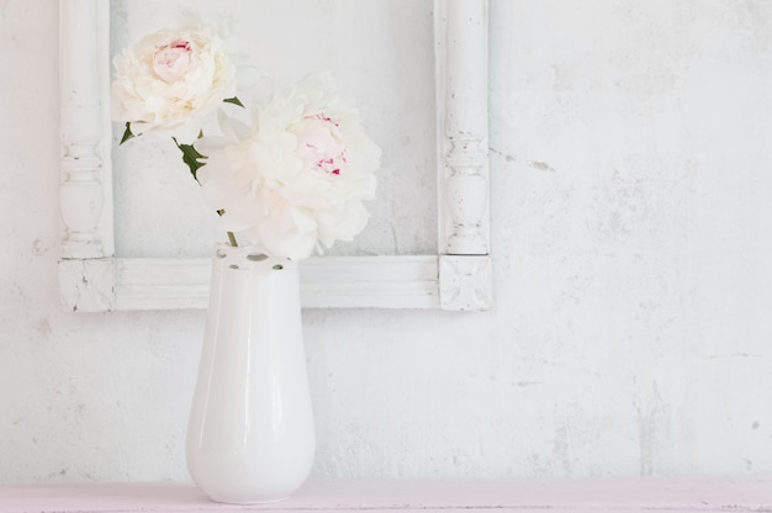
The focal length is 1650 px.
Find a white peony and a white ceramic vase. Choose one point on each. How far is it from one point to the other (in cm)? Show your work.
White peony: at (291, 172), depth ≈ 139.6 cm
White ceramic vase: at (252, 385), depth ≈ 146.3 cm
Gap in the image plane ≈ 19.0 cm
Depth gap = 146.3 − 139.6 = 6.7 cm
Total distance = √(gap in the image plane² + depth gap²) = √(19.0² + 6.7²) = 20.1 cm
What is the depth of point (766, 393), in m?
1.661
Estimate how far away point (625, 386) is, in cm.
166.2
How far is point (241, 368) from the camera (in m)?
1.464
